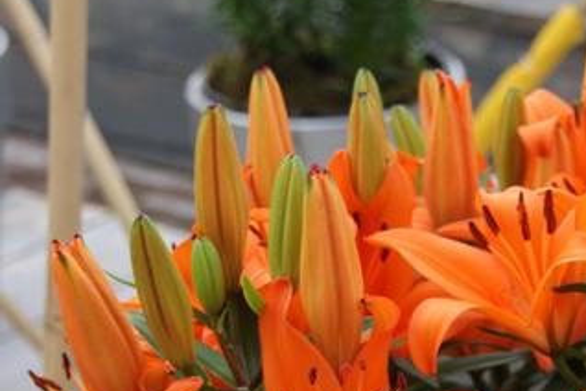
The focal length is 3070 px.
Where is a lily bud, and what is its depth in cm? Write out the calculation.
Pixel: (330, 272)
Edge pixels: (321, 170), (338, 371)
Size in pixels = sqrt((338 - 321)^2 + (371 - 170)^2) = 202 px
True size ≈ 9.6 cm
Distance from the camera = focal length * true size / size in pixels = 3070 * 9.6 / 202 = 145.9 cm
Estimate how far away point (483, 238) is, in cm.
154.8
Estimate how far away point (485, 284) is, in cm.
151.0
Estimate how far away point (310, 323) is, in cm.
147.1
